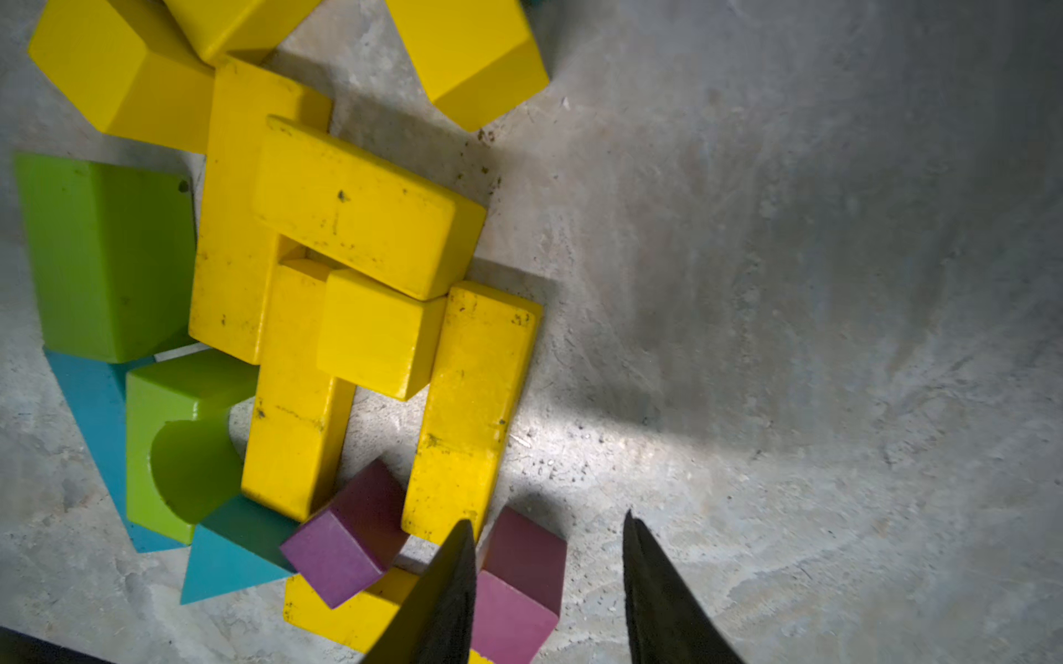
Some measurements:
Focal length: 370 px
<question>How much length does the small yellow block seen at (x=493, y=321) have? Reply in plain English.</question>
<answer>The longest measurement of the small yellow block seen at (x=493, y=321) is around 0.091 meters.</answer>
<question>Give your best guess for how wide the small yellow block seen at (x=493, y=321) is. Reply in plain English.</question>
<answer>The real-world width of the small yellow block seen at (x=493, y=321) is close to 0.030 meters.</answer>
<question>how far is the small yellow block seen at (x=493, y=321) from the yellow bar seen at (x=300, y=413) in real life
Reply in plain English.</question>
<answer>In the real scene, the yellow bar seen at (x=300, y=413) and the small yellow block seen at (x=493, y=321) are separated by 0.079 meters, point to point.</answer>
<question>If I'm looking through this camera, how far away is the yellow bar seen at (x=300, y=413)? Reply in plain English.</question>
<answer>The estimated depth of the yellow bar seen at (x=300, y=413) from the camera is 0.135 meters.</answer>
